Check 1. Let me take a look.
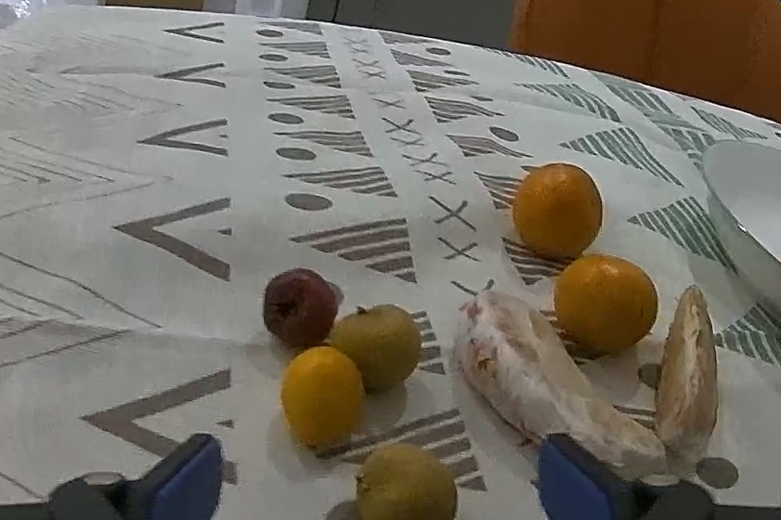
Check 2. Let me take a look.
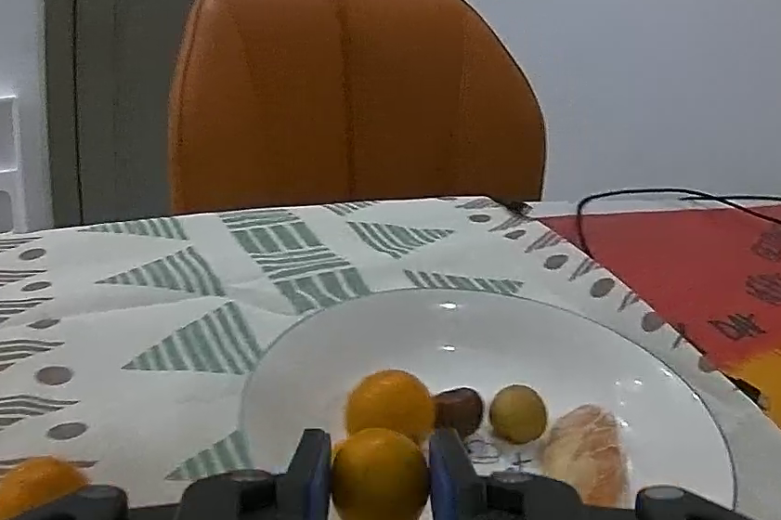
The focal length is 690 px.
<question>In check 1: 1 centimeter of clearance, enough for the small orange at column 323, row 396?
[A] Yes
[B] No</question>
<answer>[B] No</answer>
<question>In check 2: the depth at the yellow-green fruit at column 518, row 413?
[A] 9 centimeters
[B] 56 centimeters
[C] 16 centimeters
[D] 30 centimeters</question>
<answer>[D] 30 centimeters</answer>
